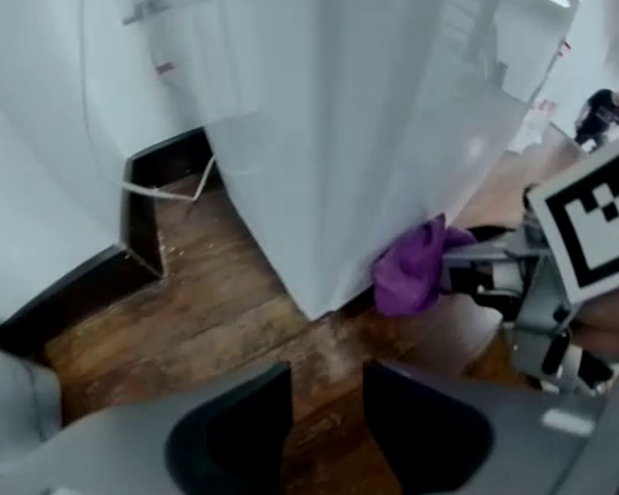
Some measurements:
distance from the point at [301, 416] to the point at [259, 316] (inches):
6
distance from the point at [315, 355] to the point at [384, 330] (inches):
4
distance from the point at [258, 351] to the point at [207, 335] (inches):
3
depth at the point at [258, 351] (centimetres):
26
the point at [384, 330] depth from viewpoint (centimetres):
28
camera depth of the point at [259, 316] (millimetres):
288
